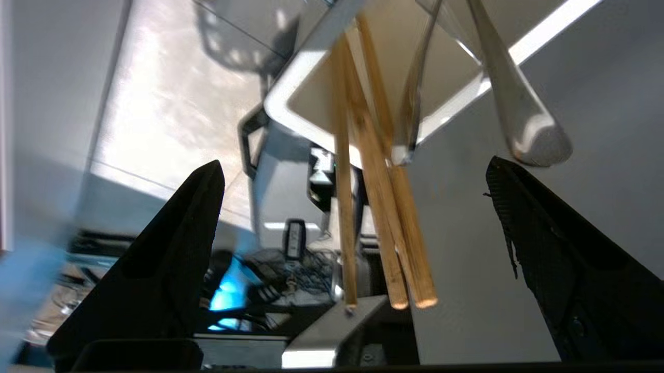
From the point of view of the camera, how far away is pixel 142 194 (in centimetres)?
113.0

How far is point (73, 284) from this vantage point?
1600 millimetres

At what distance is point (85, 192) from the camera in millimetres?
1116

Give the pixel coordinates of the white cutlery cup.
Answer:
(311, 98)

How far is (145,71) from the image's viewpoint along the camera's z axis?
0.785 meters

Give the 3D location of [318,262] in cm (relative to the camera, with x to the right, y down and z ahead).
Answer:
(-5.2, 30.7, 143.2)

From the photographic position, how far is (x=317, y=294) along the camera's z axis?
5.006ft

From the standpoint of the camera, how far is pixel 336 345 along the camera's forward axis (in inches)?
13.36

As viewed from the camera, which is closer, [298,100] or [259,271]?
[298,100]

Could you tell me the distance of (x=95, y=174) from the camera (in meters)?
1.050

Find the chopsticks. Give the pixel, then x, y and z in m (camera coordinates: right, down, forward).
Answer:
(381, 207), at (0.025, 0.008, 0.165)

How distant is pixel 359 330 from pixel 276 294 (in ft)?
4.159

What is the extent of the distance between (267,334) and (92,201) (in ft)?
3.651

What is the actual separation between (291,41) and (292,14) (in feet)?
0.185

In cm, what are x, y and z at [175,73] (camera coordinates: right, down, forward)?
(-36.7, -27.8, 79.1)

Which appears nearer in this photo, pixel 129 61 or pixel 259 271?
pixel 129 61

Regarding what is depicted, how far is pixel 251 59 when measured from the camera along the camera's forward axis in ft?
2.513

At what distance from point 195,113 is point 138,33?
219 mm

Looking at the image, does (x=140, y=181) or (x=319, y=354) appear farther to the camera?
(x=140, y=181)
